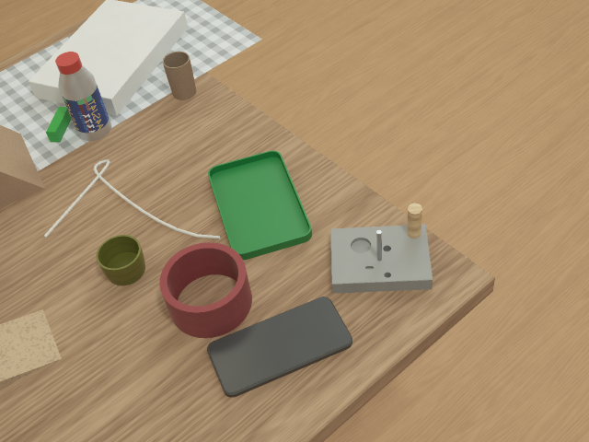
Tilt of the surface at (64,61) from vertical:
89°
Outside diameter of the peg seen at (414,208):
0.016 m
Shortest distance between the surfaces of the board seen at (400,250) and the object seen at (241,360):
0.011 m
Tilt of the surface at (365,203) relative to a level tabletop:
0°
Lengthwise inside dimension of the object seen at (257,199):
0.147 m
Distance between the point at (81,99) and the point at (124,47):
0.169 m
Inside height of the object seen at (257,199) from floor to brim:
0.010 m
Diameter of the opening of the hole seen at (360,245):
0.023 m
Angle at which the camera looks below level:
49°
